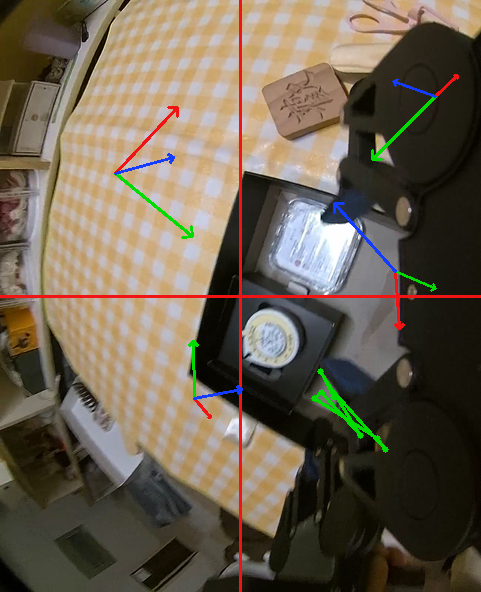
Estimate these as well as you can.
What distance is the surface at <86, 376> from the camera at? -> 0.475 metres
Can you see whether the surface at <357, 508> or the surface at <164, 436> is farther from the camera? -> The surface at <164, 436>
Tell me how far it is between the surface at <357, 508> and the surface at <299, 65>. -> 0.375 metres
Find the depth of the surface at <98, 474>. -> 1.019 metres
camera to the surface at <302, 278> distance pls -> 0.254 metres
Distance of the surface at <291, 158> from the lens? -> 0.248 metres
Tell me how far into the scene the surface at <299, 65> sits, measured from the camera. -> 0.217 metres
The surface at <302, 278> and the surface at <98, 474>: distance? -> 1.518 metres
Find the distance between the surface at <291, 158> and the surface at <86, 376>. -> 0.548 metres
